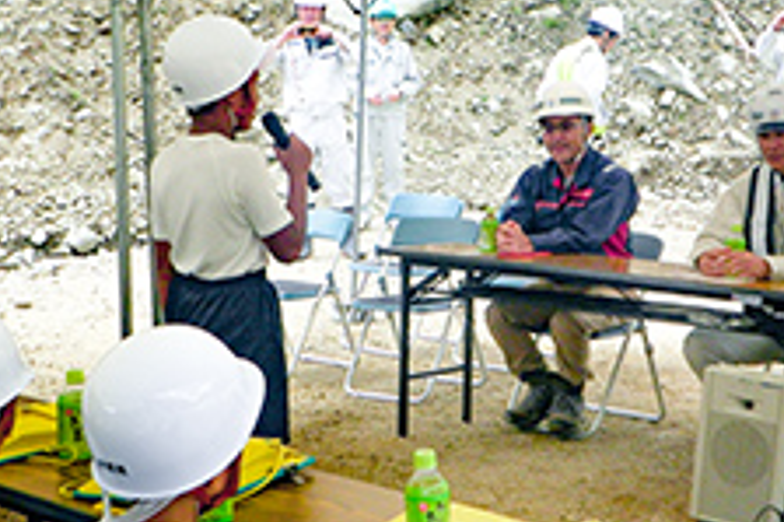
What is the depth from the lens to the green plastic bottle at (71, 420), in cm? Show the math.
Opposite edges: (69, 369), (73, 461)
True size parallel to the image plane ≈ 21.6 cm
Size in the image = √((73 - 69)² + (461 - 369)²) = 92 px
Focal length ≈ 1310 px
Depth = focal length × true size / size in the image = 1310 × 21.6 / 92 = 307.6 cm
